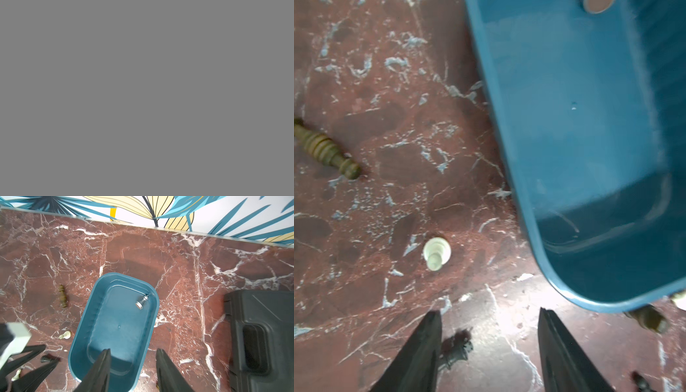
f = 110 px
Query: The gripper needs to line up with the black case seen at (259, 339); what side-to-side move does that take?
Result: right: 27.4 centimeters
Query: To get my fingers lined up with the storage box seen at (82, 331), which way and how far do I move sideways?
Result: left: 12.8 centimeters
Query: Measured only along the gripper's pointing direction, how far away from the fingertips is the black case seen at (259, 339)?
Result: 11.1 centimeters
